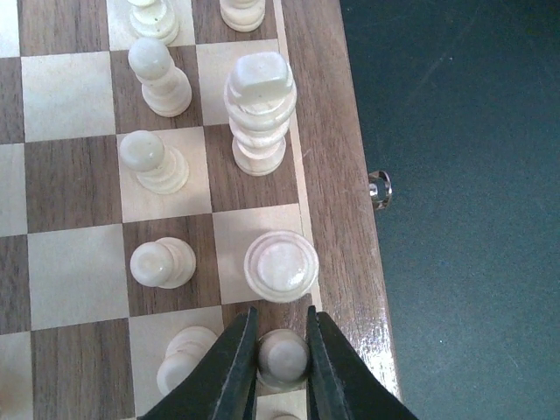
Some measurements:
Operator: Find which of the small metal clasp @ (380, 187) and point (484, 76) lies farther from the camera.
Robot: Point (484, 76).
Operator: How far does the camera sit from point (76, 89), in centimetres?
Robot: 11.7 centimetres.
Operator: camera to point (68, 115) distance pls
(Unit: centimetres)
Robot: 11.5 centimetres.
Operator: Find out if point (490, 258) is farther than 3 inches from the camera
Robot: Yep.
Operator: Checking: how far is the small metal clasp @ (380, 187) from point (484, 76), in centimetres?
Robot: 8.3 centimetres.
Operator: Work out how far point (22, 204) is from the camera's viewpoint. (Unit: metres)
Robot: 0.111 metres.
